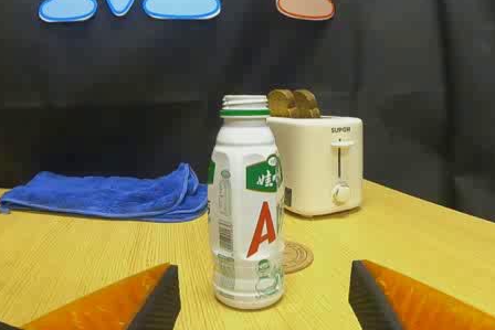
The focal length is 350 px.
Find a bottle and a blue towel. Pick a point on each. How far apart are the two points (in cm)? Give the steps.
Bottle: pixel (243, 168), depth ~ 26.4 cm
Blue towel: pixel (165, 199), depth ~ 51.9 cm
Gap across the image ~ 16.9 cm
Depth gap = 51.9 - 26.4 = 25.5 cm
Distance = sqrt(gap across the image**2 + depth gap**2) = sqrt(16.9**2 + 25.5**2) = 30.6 cm
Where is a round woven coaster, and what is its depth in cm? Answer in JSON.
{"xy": [297, 259], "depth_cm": 37.2}
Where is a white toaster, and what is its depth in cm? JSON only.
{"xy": [317, 140], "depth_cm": 50.1}
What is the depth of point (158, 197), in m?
0.520
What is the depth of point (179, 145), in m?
0.675
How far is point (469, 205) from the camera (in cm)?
70.7
